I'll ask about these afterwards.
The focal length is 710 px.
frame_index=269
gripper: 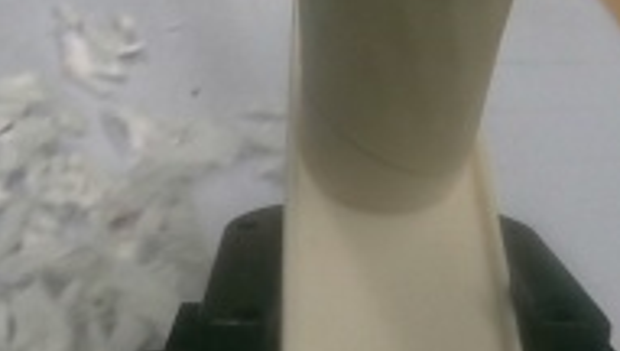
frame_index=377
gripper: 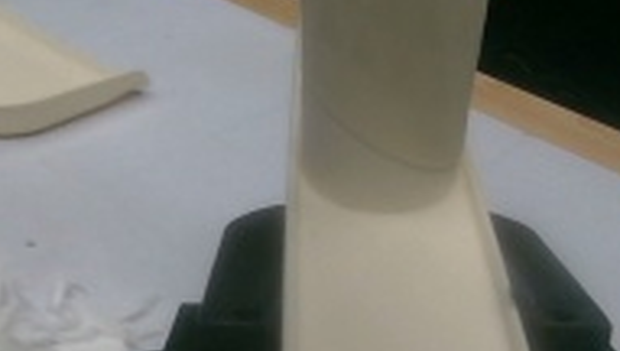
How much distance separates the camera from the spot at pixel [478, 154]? 16.0 inches.
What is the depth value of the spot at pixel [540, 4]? 73.7 inches.
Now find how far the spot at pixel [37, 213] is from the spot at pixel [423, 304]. 10.3 inches.
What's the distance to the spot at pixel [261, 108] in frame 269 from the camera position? 10.5 inches.
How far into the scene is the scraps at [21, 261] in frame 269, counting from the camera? 7.7 inches.
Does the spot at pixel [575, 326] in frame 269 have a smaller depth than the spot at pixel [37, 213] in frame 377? Yes.
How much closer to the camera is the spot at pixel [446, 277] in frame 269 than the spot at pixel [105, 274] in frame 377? 7.7 inches.
